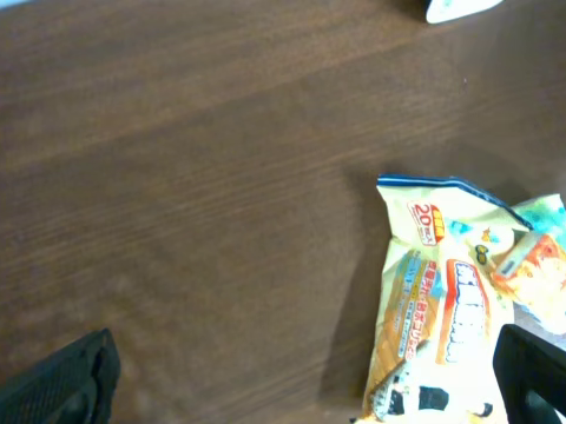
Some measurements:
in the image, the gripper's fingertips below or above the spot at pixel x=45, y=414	above
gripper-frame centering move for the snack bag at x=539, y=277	18.4 centimeters to the right and 10.8 centimeters down
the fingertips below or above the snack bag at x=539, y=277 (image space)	below
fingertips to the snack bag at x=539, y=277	27.9 centimeters
